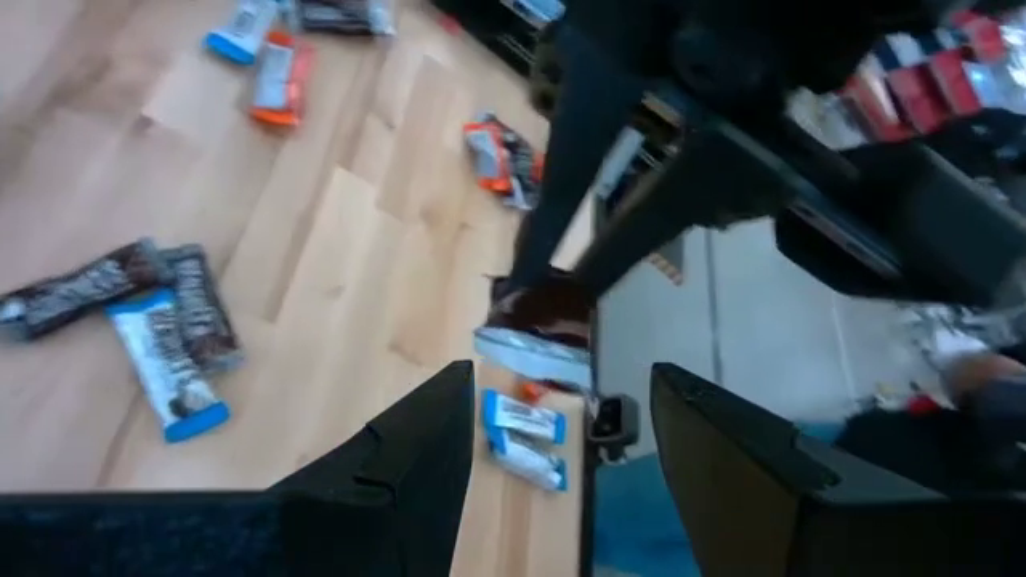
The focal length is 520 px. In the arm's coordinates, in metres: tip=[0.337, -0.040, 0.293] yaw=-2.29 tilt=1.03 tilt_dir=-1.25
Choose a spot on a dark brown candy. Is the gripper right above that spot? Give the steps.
Dark brown candy: pixel (48, 303)
Where the gripper would land: (565, 383)
Gap right in the picture ~ -0.110 m
Gap up in the picture ~ 0.091 m
Picture right, in the arm's axes = (cos(yaw), sin(yaw)) = (cos(-2.29), sin(-2.29)) = (-0.659, -0.752)
Picture up, in the arm's axes = (-sin(yaw), cos(yaw)) = (0.752, -0.659)
Move = gap right * picture right + gap up * picture up = -0.110 * (-0.659, -0.752) + 0.091 * (0.752, -0.659) = (0.141, 0.023) m
Goal = tip + move = (0.337, -0.040) + (0.141, 0.023) = (0.478, -0.017) m
Distance to move = sqrt(0.141**2 + 0.023**2) = 0.143 m
Lined up (within 0.02 m)? 0.143 >= 0.02, so no
